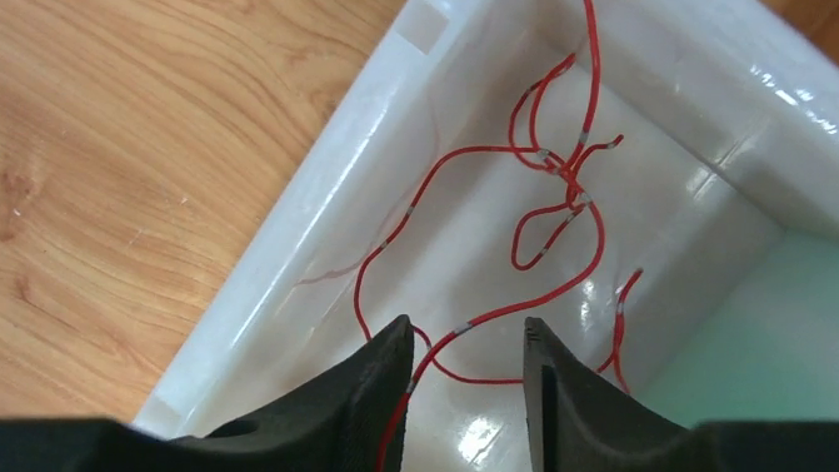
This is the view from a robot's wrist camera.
To grasp the white bin at pixel (829, 253), the jaws have to slide right.
